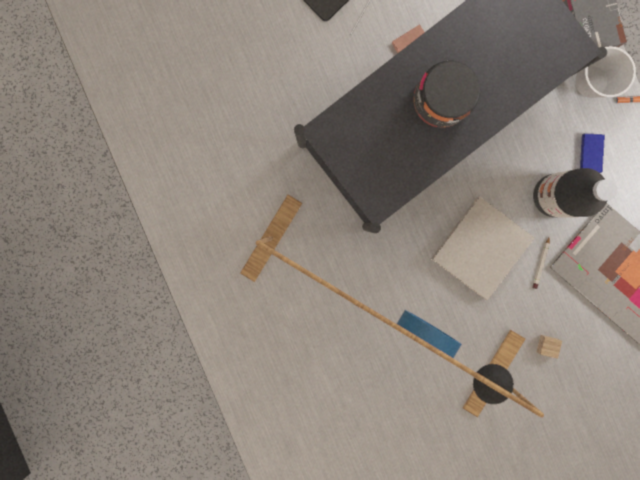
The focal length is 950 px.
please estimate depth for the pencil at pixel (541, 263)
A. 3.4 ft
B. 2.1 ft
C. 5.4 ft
C
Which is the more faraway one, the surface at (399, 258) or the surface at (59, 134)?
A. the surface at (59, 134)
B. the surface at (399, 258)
A
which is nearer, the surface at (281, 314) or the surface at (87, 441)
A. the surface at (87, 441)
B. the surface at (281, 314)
B
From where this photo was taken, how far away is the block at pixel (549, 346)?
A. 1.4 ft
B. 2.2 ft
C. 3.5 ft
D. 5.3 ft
D
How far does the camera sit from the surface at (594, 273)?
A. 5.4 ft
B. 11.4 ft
A
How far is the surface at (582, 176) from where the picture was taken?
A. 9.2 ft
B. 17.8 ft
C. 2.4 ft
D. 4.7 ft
D
